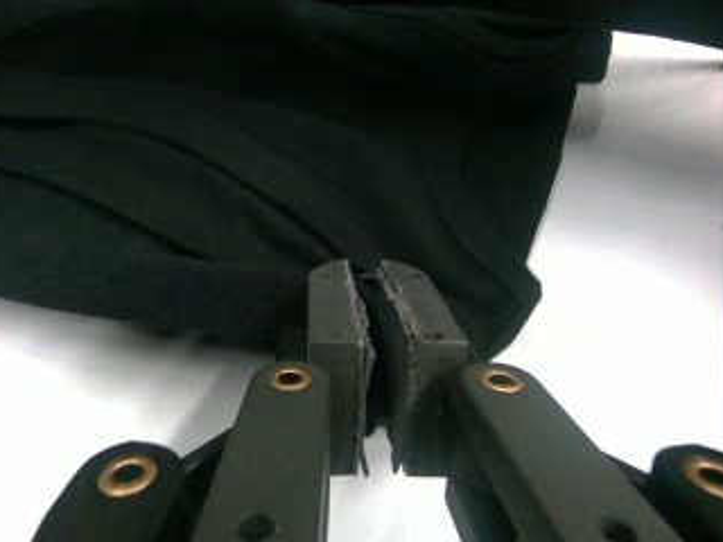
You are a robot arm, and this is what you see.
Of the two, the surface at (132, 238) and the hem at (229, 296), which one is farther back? I think the surface at (132, 238).
